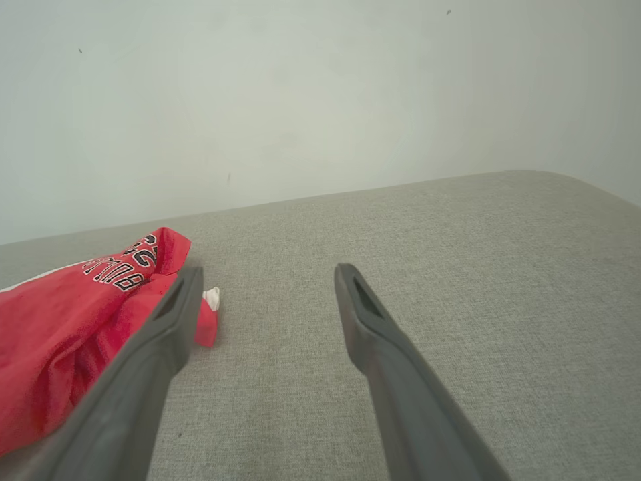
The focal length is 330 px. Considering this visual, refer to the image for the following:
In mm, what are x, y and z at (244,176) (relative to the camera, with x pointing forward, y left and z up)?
(591, 140, 118)

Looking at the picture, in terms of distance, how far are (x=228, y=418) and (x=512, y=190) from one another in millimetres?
403

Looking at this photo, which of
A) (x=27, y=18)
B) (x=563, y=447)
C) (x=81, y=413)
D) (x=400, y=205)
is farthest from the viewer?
(x=27, y=18)

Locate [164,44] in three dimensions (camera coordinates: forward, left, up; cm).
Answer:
(47.9, 24.2, 30.8)

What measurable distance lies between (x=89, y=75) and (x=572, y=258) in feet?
2.220

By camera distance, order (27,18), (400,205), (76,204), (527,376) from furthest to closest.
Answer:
1. (76,204)
2. (27,18)
3. (400,205)
4. (527,376)

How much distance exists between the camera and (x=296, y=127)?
1.837 feet

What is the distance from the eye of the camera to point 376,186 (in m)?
0.624

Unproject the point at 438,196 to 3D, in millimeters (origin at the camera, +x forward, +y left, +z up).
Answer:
(412, -140, 52)

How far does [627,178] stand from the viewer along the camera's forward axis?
0.660 meters

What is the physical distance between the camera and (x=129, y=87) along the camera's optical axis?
1.640ft

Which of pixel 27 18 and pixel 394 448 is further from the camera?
pixel 27 18

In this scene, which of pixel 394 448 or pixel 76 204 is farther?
pixel 76 204

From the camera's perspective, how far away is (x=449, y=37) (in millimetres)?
521

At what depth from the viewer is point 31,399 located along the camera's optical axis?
0.163 metres

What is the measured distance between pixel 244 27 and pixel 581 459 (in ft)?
1.922

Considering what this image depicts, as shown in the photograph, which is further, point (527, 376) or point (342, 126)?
point (342, 126)

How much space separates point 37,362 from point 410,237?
0.305 m

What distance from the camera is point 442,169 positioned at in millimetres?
620

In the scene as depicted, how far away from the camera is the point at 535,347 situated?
0.707 ft

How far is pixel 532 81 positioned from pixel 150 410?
2.266 feet

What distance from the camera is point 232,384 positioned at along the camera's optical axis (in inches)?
7.97

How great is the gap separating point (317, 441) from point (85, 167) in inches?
24.49
